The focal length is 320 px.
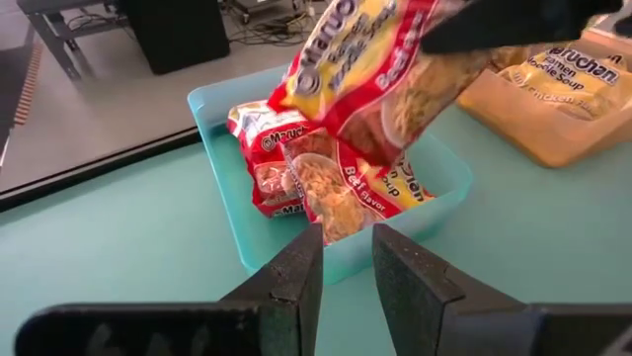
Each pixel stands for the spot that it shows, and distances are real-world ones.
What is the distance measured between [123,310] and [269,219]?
0.271 metres

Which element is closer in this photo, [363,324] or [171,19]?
[363,324]

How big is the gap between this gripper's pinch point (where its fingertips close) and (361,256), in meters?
0.140

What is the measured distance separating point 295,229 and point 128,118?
213.0 cm

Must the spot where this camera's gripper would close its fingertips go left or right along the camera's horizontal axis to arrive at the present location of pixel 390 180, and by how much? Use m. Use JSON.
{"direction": "right", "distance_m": 0.048}

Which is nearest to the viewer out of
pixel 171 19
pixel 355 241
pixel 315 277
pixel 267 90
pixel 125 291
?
pixel 315 277

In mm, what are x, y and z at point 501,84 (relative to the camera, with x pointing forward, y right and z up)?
(381, 219, 116)

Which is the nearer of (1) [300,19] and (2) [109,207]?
(2) [109,207]

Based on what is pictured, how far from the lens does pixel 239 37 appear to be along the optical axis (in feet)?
9.457

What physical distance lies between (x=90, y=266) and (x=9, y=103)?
280.5 centimetres

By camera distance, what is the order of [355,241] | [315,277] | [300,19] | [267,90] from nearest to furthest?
[315,277] < [355,241] < [267,90] < [300,19]

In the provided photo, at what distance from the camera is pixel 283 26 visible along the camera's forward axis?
308.0 centimetres

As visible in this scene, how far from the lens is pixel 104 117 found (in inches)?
80.08

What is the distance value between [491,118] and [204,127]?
1.103 feet

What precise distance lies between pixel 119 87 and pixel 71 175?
2362mm

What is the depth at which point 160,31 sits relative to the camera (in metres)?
2.225

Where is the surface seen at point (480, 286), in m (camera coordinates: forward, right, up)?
(0.064, 0.033, -0.021)

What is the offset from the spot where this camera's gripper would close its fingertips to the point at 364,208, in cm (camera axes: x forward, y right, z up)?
(13.6, 2.5, -0.2)

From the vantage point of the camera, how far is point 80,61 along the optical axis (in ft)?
8.688

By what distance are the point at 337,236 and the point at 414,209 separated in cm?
6.0

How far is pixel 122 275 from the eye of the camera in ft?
0.892

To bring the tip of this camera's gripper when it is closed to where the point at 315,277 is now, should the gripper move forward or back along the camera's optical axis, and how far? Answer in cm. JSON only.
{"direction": "back", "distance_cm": 2.8}

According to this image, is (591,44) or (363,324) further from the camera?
(591,44)

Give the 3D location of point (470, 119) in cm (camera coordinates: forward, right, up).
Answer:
(39.4, 18.8, 7.7)

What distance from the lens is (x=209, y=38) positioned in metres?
2.407

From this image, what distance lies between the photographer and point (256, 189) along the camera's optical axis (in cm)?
28.9

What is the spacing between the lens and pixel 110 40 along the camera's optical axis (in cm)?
293.9
